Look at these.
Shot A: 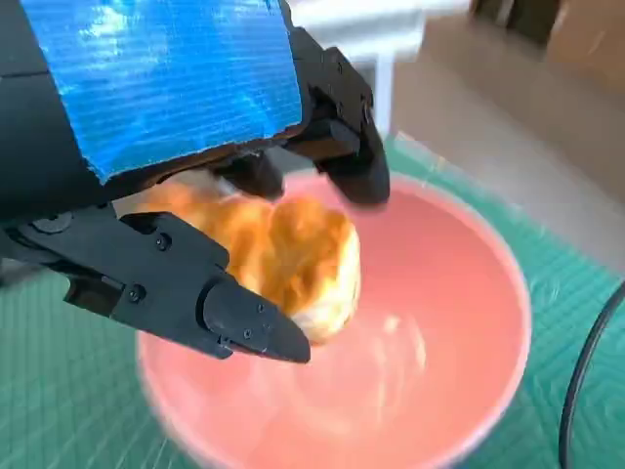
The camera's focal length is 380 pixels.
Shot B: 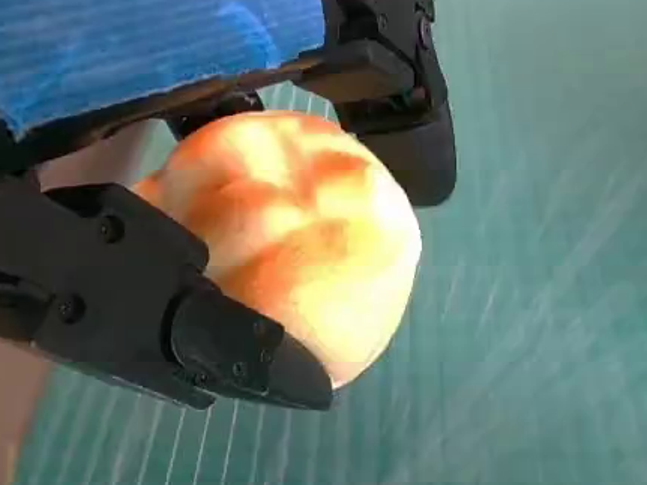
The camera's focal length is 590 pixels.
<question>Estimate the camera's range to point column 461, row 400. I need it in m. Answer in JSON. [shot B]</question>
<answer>{"result_m": 0.220}</answer>
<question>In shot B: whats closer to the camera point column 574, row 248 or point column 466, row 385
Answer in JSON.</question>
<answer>{"result": "point column 466, row 385"}</answer>
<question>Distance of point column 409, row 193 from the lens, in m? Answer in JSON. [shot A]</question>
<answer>{"result_m": 0.238}</answer>
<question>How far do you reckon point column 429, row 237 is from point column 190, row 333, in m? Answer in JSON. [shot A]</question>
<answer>{"result_m": 0.181}</answer>
